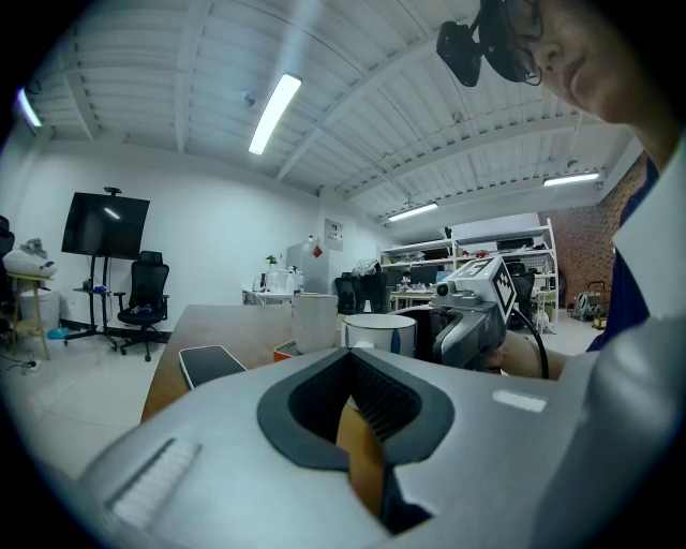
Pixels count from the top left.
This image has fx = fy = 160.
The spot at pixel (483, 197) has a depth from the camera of 272 cm.
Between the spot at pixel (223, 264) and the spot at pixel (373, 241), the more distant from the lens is the spot at pixel (373, 241).
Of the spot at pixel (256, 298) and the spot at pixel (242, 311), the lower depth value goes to the spot at pixel (242, 311).
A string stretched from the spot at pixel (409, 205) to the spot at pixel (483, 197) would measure 175 cm.
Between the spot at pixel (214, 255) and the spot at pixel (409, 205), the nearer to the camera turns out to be the spot at pixel (214, 255).
